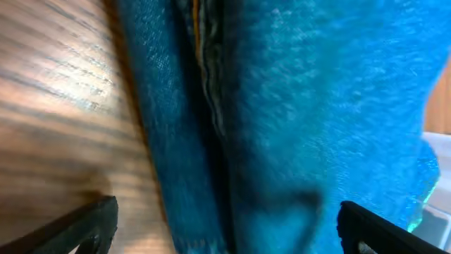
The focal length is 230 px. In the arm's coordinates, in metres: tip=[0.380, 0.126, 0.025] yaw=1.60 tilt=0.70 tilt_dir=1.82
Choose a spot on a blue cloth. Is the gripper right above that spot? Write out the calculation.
Blue cloth: at (321, 68)
Going straight down, the gripper lands at: (203, 191)
Gap right in the image ≈ 0.028 m
Gap up in the image ≈ 0.056 m
Image right, in the arm's axes = (cos(yaw), sin(yaw)) = (cos(1.60), sin(1.60)) = (-0.029, 1.000)
Image up, in the arm's axes = (-sin(yaw), cos(yaw)) = (-1.000, -0.029)
Move = gap right * image right + gap up * image up = 0.028 * (-0.029, 1.000) + 0.056 * (-1.000, -0.029) = (-0.057, 0.026) m
New position = tip + move = (0.380, 0.126) + (-0.057, 0.026) = (0.323, 0.152) m
Length of the move = sqrt((-0.057)^2 + 0.026^2) = 0.063 m
Lined up (within 0.02 m)? 0.063 >= 0.02, so no
